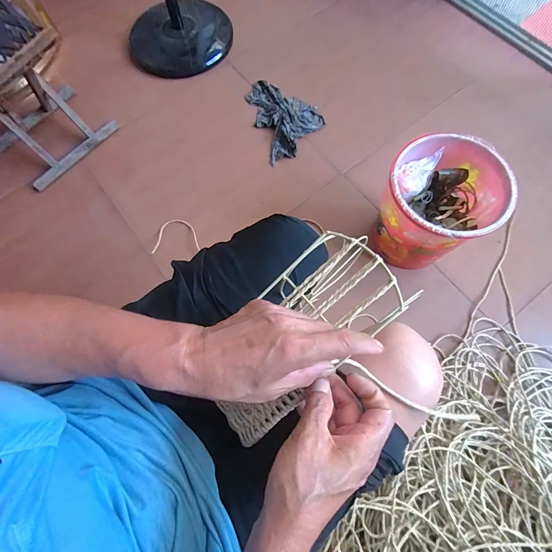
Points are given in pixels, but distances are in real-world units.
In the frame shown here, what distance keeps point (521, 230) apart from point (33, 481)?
1.139 meters

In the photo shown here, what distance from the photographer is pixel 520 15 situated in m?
1.328

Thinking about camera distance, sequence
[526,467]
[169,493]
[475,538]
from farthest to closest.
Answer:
[526,467] → [475,538] → [169,493]

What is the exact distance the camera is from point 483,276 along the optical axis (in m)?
0.848

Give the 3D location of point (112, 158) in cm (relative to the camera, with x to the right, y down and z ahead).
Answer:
(-50.3, -36.3, 99.8)

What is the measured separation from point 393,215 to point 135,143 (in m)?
0.814

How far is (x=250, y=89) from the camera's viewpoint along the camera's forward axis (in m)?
1.070

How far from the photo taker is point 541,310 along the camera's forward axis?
2.738 ft

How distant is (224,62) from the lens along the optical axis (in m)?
1.107

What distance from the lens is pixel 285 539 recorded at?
0.237 metres

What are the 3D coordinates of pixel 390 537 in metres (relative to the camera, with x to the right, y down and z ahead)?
(0.203, 0.463, 0.575)

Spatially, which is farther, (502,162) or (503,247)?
(503,247)

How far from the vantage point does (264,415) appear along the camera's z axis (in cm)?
34.3

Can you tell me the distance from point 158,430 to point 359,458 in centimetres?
20.9

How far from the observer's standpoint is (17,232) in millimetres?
955

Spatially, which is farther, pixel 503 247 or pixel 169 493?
pixel 503 247

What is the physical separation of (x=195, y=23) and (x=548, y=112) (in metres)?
1.184

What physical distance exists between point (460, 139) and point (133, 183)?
87.6 centimetres

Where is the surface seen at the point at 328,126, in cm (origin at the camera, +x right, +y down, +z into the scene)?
(16.7, -47.3, 102.4)

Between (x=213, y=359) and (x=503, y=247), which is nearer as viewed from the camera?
(x=213, y=359)

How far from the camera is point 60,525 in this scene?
243 mm

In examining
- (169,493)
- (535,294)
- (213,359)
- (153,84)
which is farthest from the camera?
(153,84)

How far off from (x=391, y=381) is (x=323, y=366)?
0.277ft
